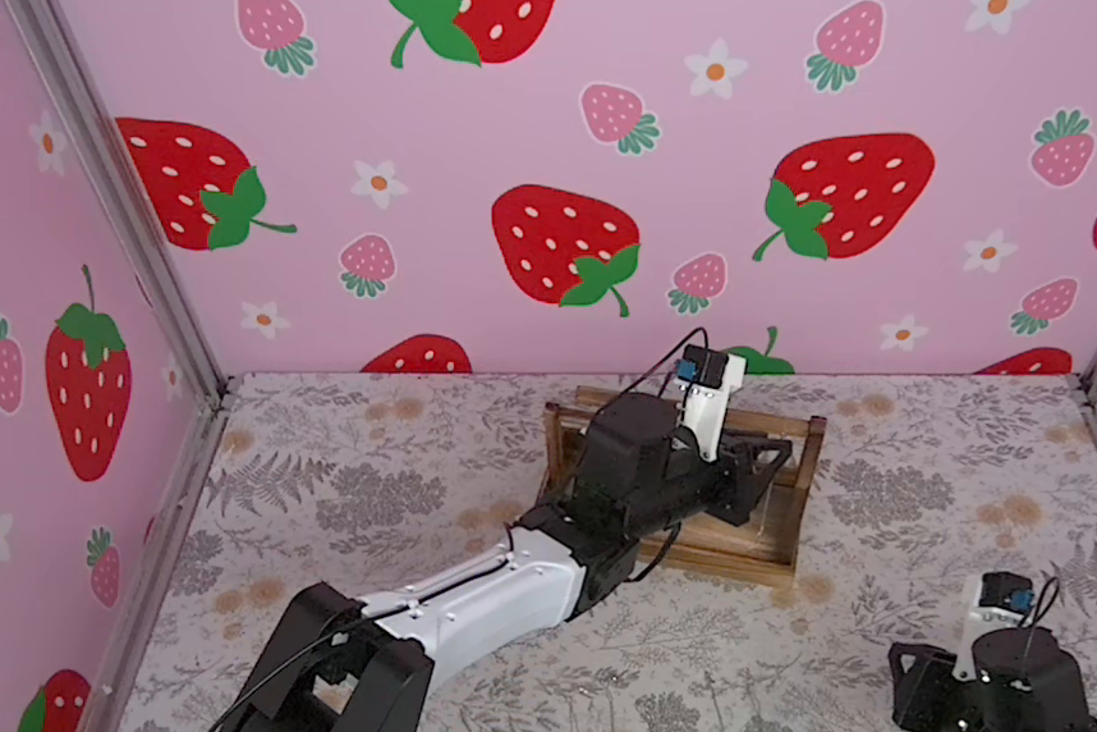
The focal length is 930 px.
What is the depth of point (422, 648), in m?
0.53
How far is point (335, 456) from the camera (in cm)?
116.2
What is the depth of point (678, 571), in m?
1.05
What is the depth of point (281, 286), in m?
1.13
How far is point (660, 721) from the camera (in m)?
0.94
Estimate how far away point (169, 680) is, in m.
0.97
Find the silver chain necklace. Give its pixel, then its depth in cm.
(575, 699), 95.8 cm
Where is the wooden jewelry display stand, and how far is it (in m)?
(766, 548), 1.051 m
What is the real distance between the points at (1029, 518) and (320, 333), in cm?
91.5
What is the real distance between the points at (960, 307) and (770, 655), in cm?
53.1
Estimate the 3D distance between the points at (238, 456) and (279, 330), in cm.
17.0
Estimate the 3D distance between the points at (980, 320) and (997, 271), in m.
0.08
